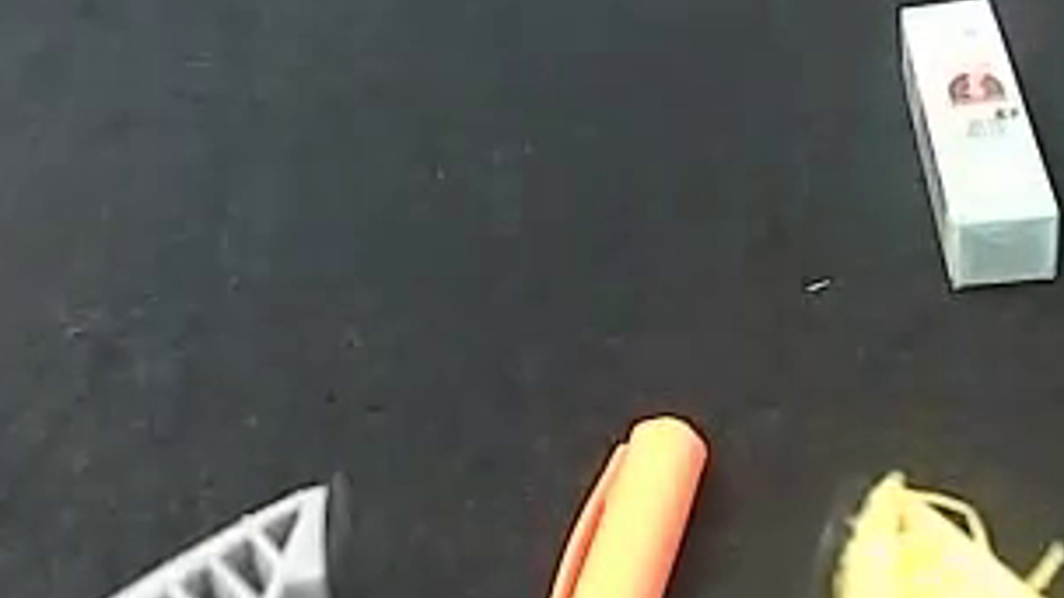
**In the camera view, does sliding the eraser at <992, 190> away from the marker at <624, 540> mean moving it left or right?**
right

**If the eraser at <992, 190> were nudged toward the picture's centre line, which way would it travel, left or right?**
left

